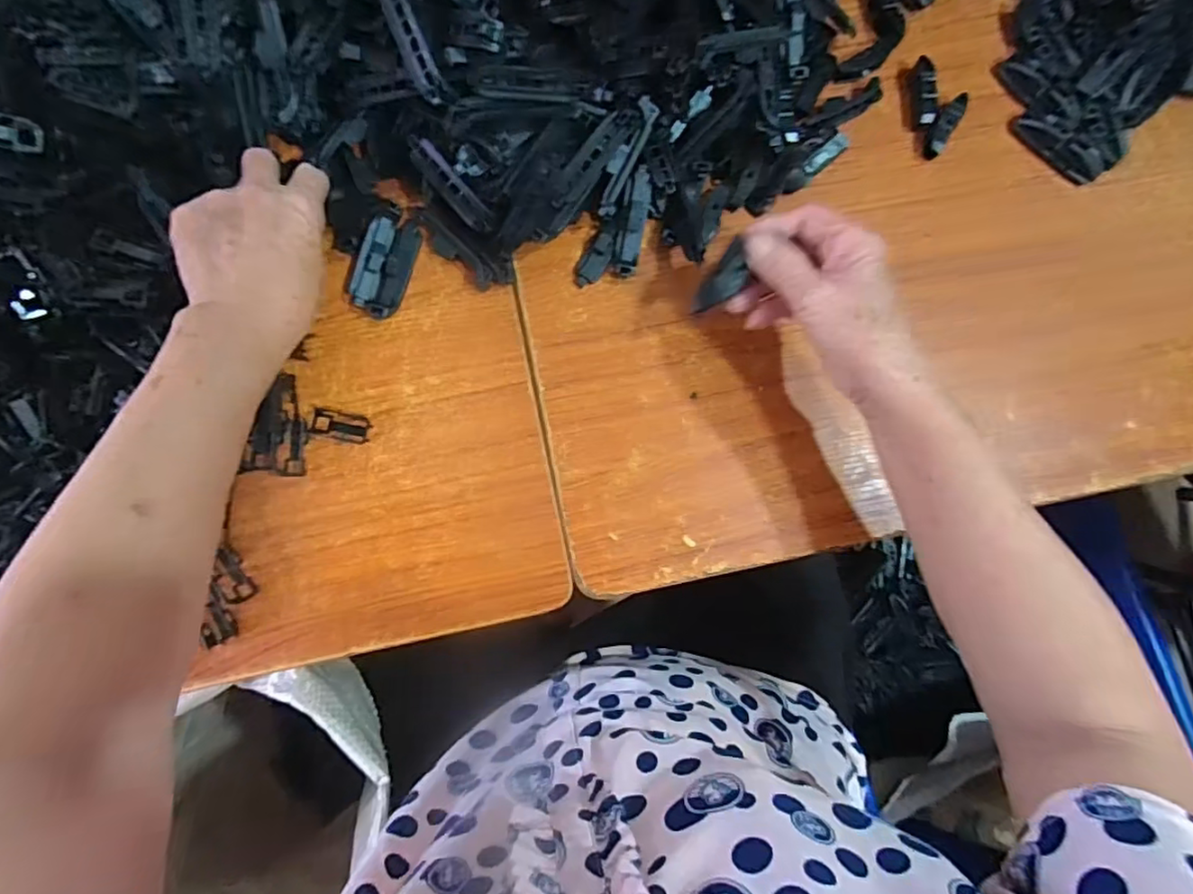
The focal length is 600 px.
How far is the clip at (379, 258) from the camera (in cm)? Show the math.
Opposite edges: (398, 218), (364, 312)
True size ~ 7.0 cm
Size in the image = sqrt((398 - 364)**2 + (312 - 218)**2) = 100 px
Depth = focal length * true size / size in the image = 600 * 7.0 / 100 = 42.0 cm
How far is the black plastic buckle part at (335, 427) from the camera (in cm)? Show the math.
Opposite edges: (310, 420), (370, 432)
True size ~ 4.3 cm
Size in the image = sqrt((370 - 310)**2 + (432 - 420)**2) = 61 px
Depth = focal length * true size / size in the image = 600 * 4.3 / 61 = 42.3 cm
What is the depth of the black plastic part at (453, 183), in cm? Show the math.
Opposite edges: (411, 141), (489, 230)
True size ~ 7.7 cm
Size in the image = sqrt((489 - 411)**2 + (230 - 141)**2) = 118 px
Depth = focal length * true size / size in the image = 600 * 7.7 / 118 = 39.2 cm
